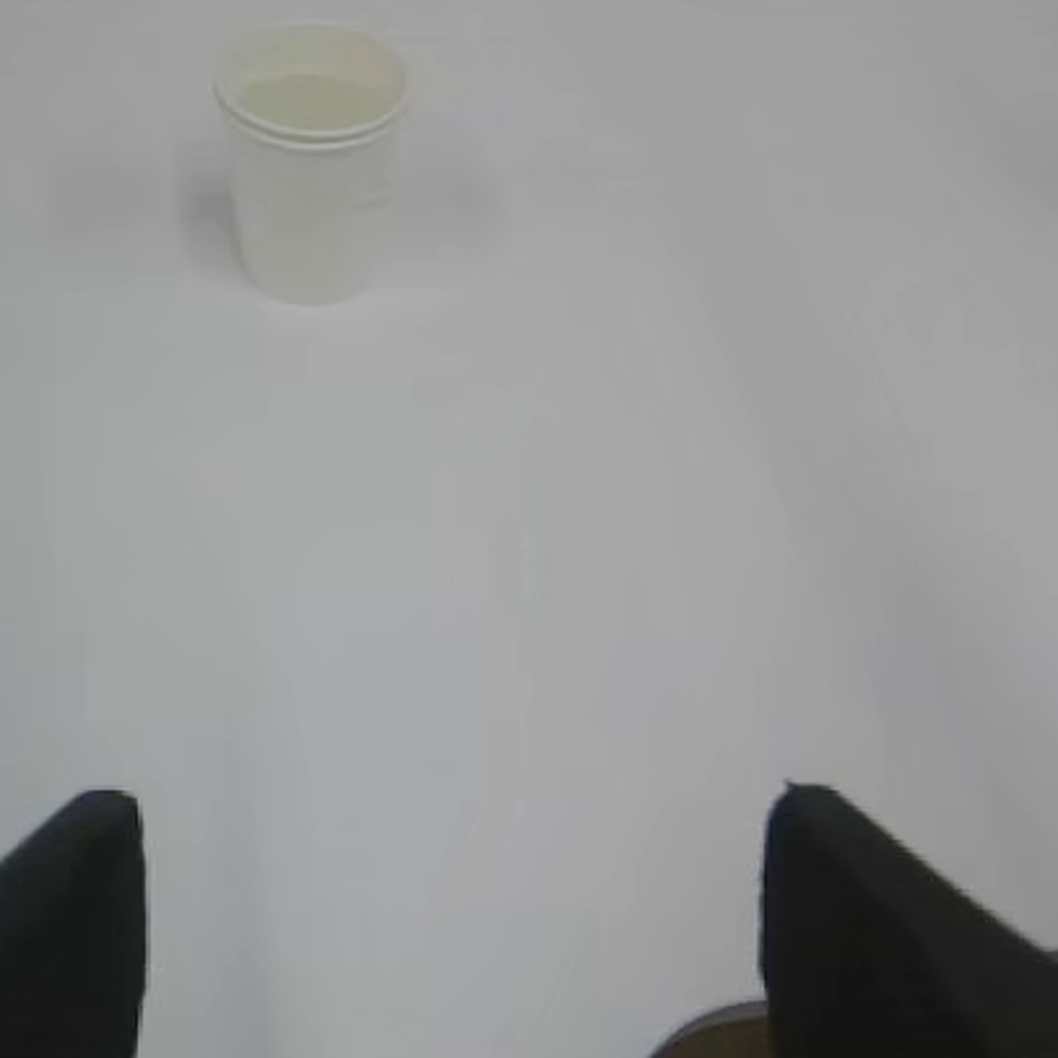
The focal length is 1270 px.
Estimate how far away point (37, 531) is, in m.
0.44
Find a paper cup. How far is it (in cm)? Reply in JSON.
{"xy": [310, 162], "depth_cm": 47.4}
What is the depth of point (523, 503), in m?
0.47
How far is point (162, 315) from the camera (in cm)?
50.9
